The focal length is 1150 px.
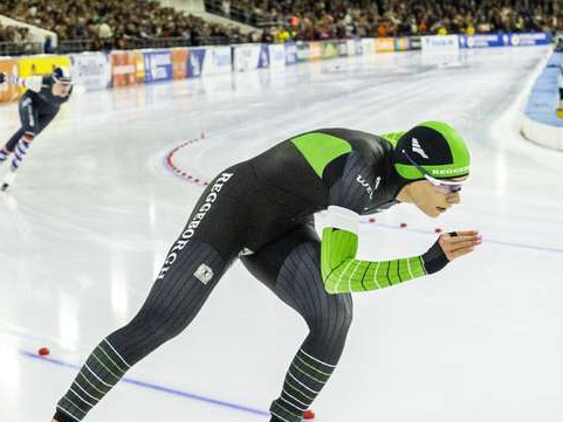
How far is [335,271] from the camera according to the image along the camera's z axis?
3145 mm

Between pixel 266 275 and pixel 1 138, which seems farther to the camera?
pixel 1 138

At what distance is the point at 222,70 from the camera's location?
116 feet

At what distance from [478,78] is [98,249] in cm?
2416

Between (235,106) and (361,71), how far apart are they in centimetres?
1443

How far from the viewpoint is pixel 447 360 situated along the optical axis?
499cm

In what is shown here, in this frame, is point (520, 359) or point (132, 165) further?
point (132, 165)

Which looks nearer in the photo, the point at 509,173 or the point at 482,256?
the point at 482,256

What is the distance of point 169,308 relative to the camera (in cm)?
326

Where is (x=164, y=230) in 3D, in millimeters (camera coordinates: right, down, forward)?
(-842, 143, 8270)

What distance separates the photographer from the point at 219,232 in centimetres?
334

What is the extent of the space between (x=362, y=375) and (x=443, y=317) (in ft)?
3.62

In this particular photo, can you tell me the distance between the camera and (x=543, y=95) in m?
17.5

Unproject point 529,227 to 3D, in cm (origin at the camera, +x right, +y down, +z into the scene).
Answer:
(178, 12, 850)

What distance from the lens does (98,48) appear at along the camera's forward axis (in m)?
30.1

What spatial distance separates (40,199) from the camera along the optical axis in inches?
390

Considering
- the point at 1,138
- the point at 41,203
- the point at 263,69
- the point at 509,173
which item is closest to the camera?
the point at 41,203

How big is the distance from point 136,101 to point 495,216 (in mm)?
14778

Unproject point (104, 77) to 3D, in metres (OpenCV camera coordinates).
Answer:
(-4.25, -3.22, 27.60)

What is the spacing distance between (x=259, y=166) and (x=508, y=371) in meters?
1.93

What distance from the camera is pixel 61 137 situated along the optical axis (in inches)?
616

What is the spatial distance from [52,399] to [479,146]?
10.6m

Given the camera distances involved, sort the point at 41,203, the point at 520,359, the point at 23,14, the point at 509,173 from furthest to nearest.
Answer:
the point at 23,14 > the point at 509,173 > the point at 41,203 > the point at 520,359
